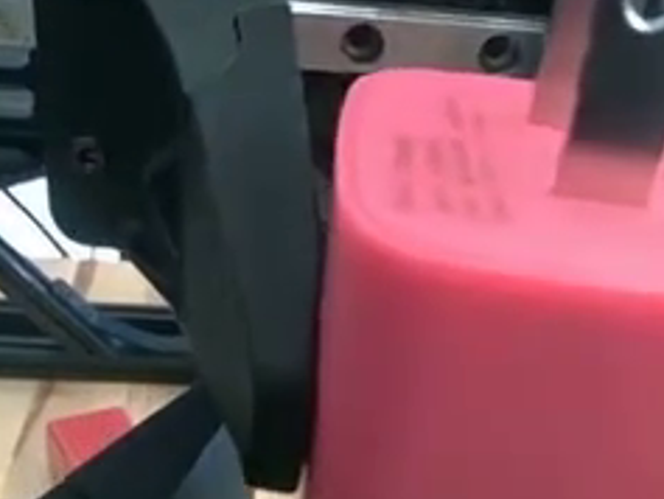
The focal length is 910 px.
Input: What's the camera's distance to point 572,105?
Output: 63 mm
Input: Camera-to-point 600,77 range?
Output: 61 mm
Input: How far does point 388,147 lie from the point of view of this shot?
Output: 66 mm
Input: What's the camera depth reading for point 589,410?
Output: 60 mm
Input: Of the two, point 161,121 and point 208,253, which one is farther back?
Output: Point 161,121
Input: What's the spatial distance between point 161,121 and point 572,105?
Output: 73 mm
